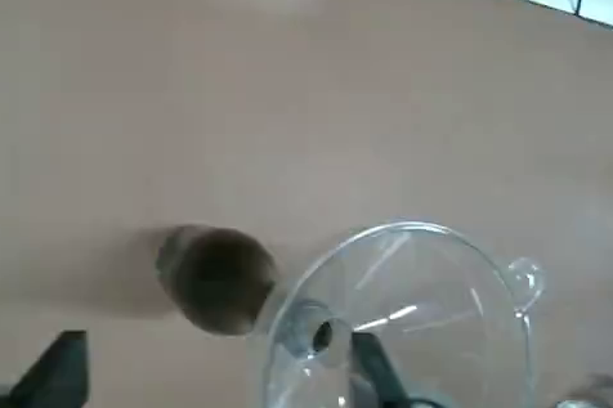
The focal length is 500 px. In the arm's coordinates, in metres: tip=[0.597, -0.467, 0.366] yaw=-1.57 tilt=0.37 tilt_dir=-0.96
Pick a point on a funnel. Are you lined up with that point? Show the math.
Funnel: pixel (401, 344)
Where the gripper would land: (135, 260)
Error right in the picture: about 0.172 m
Error up in the picture: about -0.049 m
Picture right, in the arm's axes = (cos(yaw), sin(yaw)) = (cos(-1.57), sin(-1.57)) = (0.001, -1.000)
Picture up, in the arm's axes = (-sin(yaw), cos(yaw)) = (1.000, 0.001)
Move = error right * picture right + error up * picture up = 0.172 * (0.001, -1.000) + (-0.049) * (1.000, 0.001) = (-0.049, -0.172) m
Target = tip + move = (0.597, -0.467) + (-0.049, -0.172) = (0.548, -0.639) m
Length of the move = sqrt((-0.049)^2 + (-0.172)^2) = 0.179 m
Lined up (within 0.02 m)? 0.179 >= 0.02, so no
